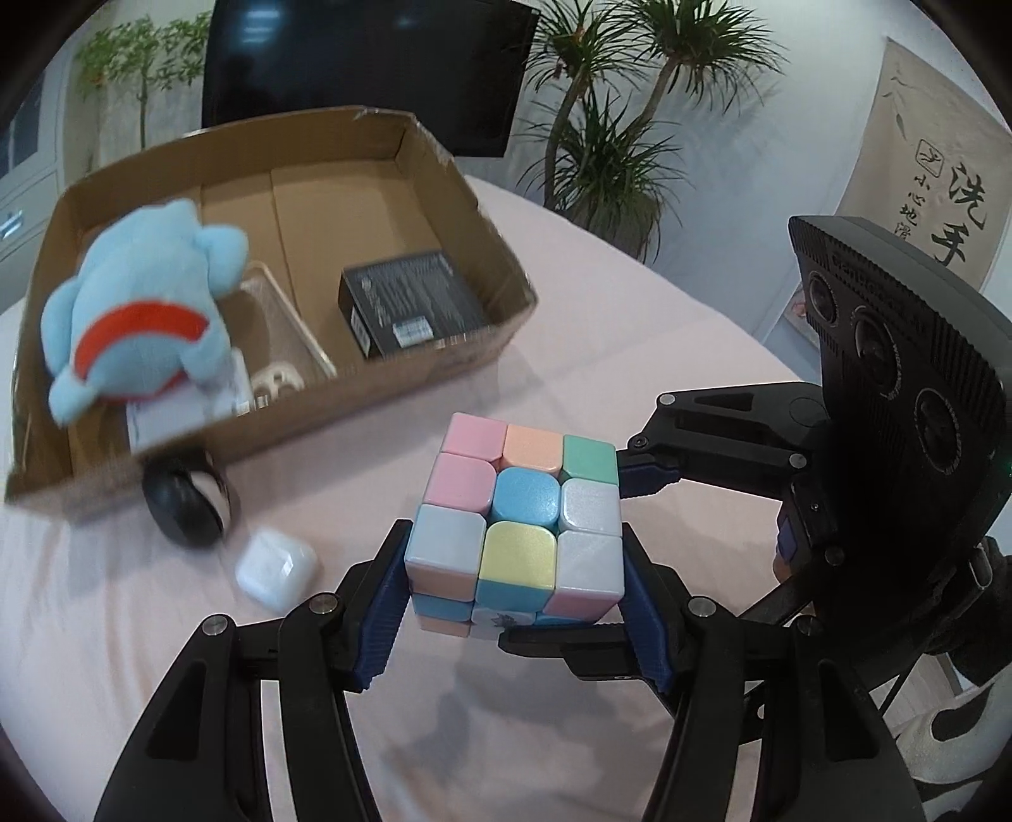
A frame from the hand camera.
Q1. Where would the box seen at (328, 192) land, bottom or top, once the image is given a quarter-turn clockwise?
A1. top

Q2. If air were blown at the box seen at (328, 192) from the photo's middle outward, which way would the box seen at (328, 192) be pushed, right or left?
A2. left

